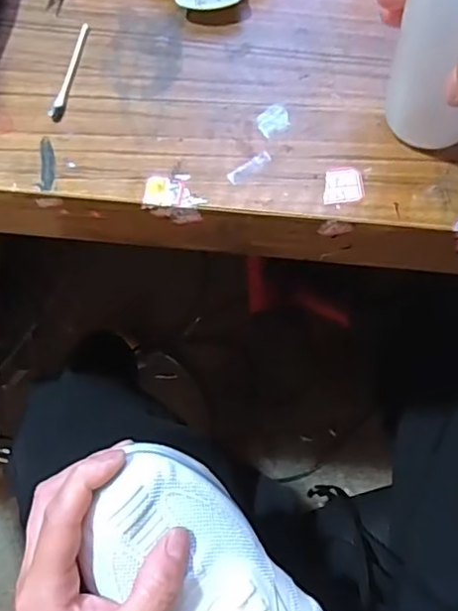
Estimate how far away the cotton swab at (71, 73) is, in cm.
31.7
